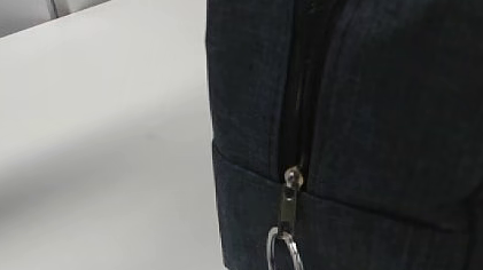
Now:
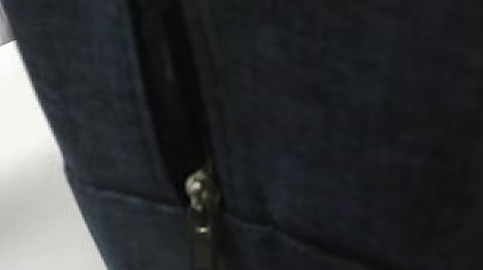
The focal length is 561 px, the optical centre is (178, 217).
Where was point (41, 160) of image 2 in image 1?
[112, 130]
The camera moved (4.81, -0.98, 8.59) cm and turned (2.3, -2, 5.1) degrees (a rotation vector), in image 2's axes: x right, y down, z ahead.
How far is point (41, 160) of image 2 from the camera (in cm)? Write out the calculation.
In image 1: (112, 130)
Lens distortion: small
Corrected for the turn = (112, 130) rotated by (-2.3, 2, -5.1) degrees = (126, 158)
Parallax in x = 126 − 41 = 85 px
Pixels from centre = 126 − 178 = -52 px
Depth = (focal length × move right − pixels from centre × move ahead) / parallax = (561 × 4.81 − (-52) × 8.59) / 85 = (2698.41 − (-446.68)) / 85 = 3145.09 / 85 = 37.0 cm
